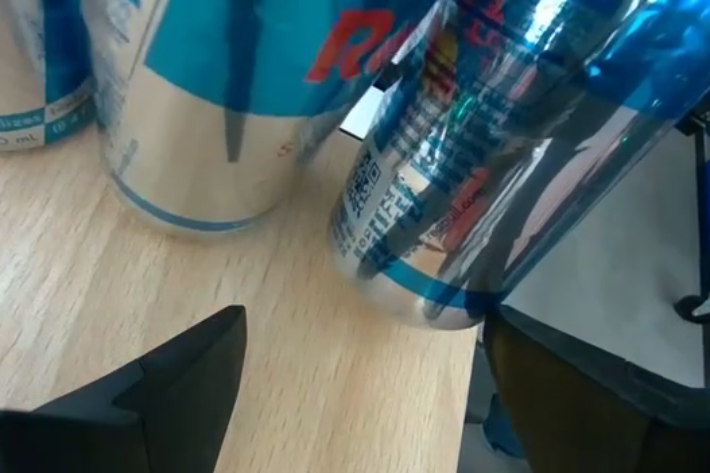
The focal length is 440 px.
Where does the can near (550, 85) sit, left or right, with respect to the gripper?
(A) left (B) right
B
